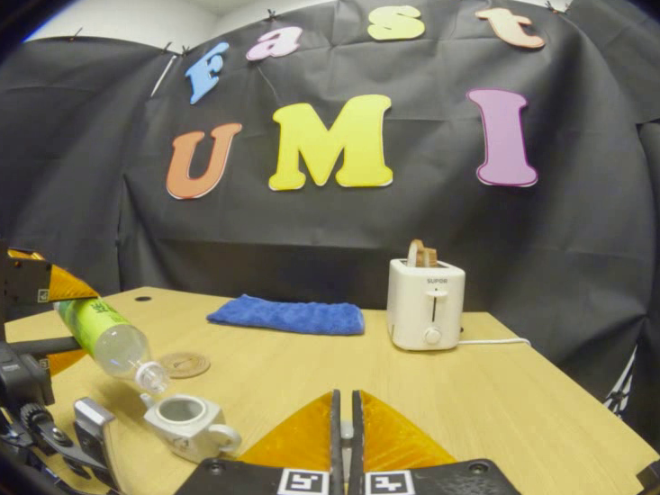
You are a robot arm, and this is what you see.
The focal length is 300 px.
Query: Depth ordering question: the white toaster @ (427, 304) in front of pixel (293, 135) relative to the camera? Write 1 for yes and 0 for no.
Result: 1
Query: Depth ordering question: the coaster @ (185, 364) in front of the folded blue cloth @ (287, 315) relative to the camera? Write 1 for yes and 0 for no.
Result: 1
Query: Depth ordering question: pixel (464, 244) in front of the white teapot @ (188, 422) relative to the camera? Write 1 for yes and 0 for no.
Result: 0
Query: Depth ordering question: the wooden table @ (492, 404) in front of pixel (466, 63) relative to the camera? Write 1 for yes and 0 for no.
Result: 1
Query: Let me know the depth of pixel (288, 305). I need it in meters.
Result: About 0.702 m.
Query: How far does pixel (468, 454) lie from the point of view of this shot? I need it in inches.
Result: About 7.0 in.
